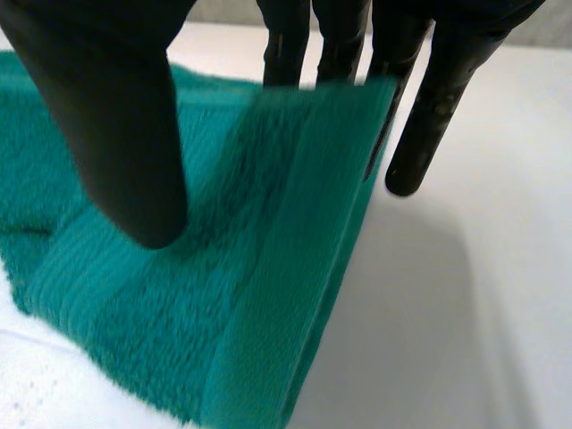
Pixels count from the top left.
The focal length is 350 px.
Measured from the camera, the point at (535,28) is 47 cm away.
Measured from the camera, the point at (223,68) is 45 cm away.
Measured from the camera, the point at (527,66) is 41 cm away.
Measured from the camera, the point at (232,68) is 45 cm away.
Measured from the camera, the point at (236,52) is 48 cm away.
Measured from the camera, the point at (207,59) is 47 cm away.
